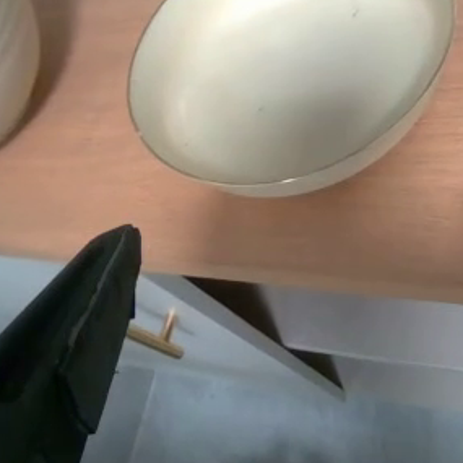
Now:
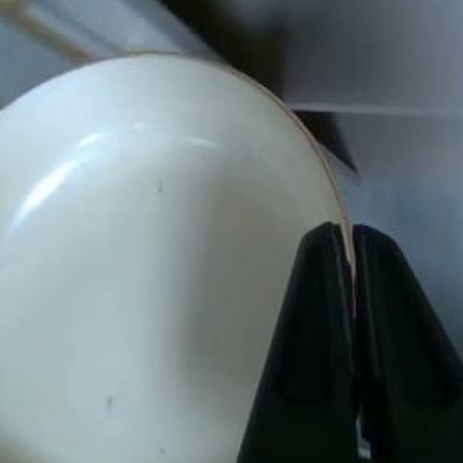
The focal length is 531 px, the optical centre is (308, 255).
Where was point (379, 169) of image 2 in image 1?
[365, 384]
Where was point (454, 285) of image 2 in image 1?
out of view
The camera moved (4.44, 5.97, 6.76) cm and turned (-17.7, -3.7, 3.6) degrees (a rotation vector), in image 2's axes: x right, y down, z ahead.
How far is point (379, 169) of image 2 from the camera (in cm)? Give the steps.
Match in image 1: (365, 384)
Lens distortion: small
With the camera's turn undone = (365, 384) rotated by (17.7, 3.7, -3.6) degrees = (401, 213)
Shift in y = 213 - 169 = 44 px
Pixels from centre = 213 - 255 = -42 px
Depth = (focal length * move down - pixels from centre * move ahead) / shift = (531 * 5.97 - (-42) * 6.76) / 44 = (3170.07 - (-283.92)) / 44 = 3453.99 / 44 = 78.5 cm
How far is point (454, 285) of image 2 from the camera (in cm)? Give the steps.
Match in image 1: out of view, so can't triangulate
Depth by eye ~ 83.1 cm
